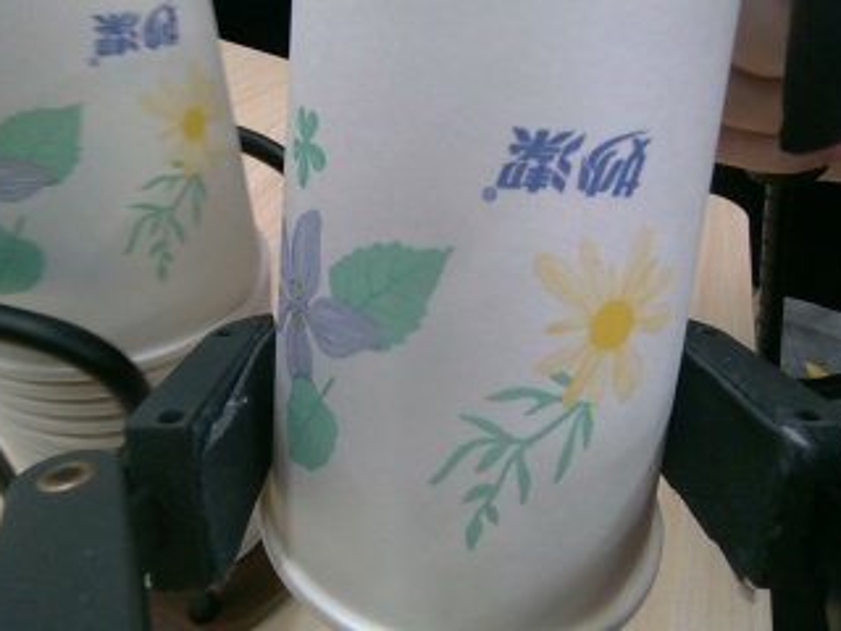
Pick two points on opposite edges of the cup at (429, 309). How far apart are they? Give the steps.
Physical span ≈ 4.6 cm
Opposite edges: (281, 302), (685, 322)
Span in pixels = √((685 - 281)² + (322 - 302)²) = 404 px
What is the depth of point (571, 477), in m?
0.06
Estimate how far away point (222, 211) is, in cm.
11.4
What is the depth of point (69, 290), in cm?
10.0
